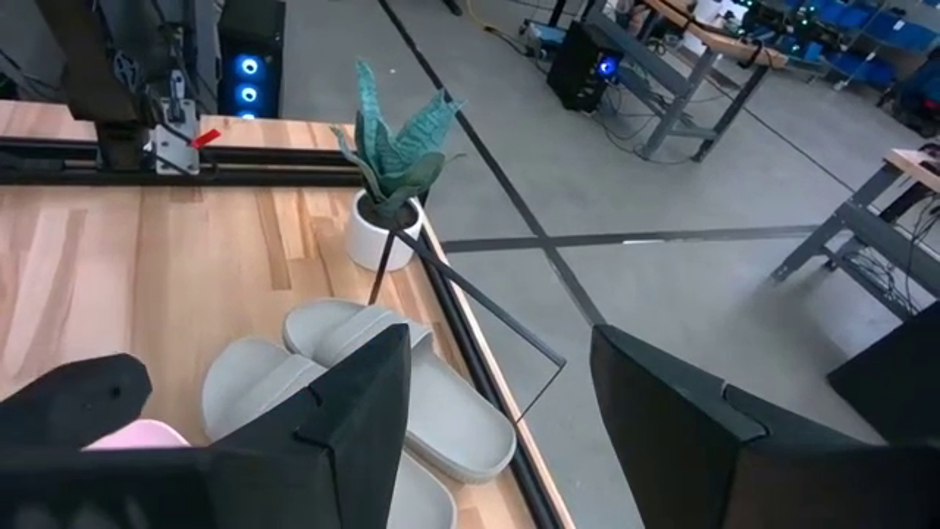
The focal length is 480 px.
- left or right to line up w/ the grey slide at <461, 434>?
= left
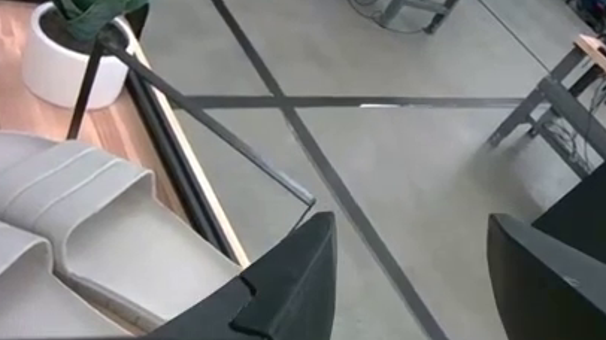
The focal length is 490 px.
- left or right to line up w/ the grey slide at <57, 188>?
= left
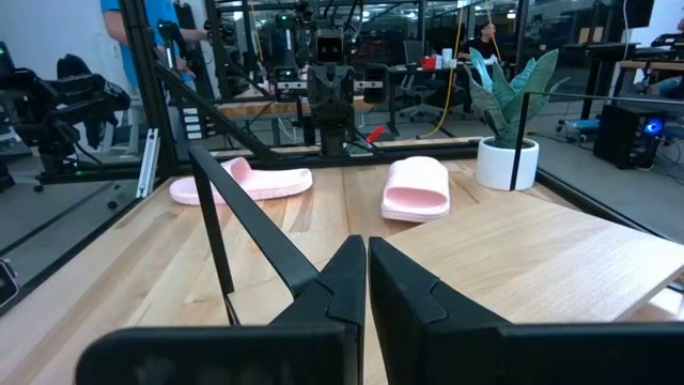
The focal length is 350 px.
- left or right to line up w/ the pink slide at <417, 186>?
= right
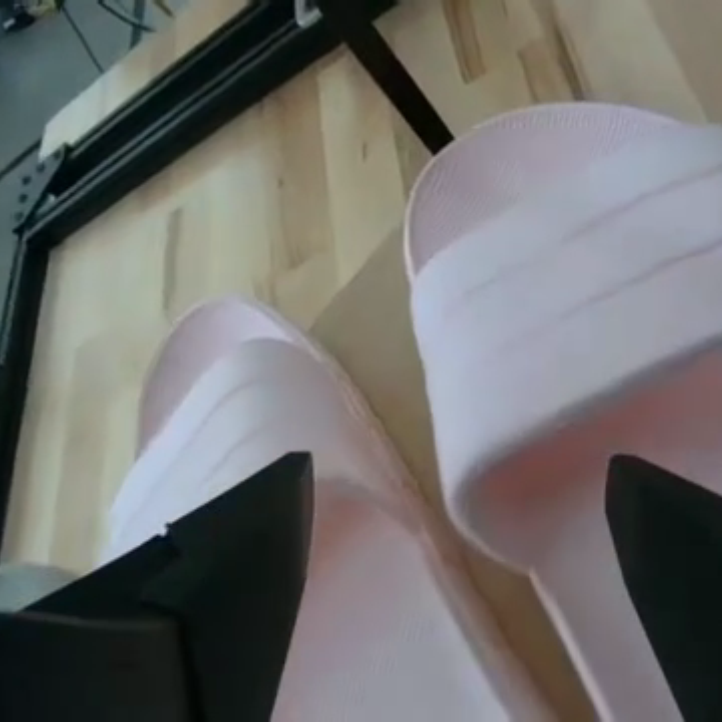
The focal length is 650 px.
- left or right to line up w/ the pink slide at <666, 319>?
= right
